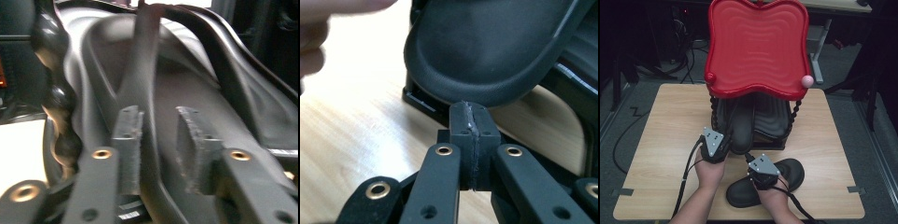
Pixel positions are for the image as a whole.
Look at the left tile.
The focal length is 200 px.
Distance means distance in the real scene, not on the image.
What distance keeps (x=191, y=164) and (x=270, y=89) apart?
0.224 metres

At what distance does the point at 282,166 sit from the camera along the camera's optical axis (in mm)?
182

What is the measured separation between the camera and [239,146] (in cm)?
17.9

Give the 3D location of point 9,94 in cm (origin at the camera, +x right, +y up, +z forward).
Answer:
(-117.5, 14.6, 163.8)

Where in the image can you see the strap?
(142, 60)

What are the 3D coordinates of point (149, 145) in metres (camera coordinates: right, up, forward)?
(0.000, -0.017, 0.103)

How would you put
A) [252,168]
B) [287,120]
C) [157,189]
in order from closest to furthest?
[252,168]
[157,189]
[287,120]

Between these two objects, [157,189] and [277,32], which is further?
[277,32]

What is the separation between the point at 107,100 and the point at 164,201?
0.103 m

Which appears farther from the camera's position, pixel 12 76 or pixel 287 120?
pixel 12 76

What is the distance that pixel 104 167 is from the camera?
6.6 cm

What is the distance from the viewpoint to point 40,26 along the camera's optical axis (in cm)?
7.8

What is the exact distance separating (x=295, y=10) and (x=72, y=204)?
1.554m

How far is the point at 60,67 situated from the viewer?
0.079 meters

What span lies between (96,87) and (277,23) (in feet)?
4.859

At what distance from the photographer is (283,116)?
0.233 metres

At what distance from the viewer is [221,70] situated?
251 millimetres

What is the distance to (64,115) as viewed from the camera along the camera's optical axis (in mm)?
95
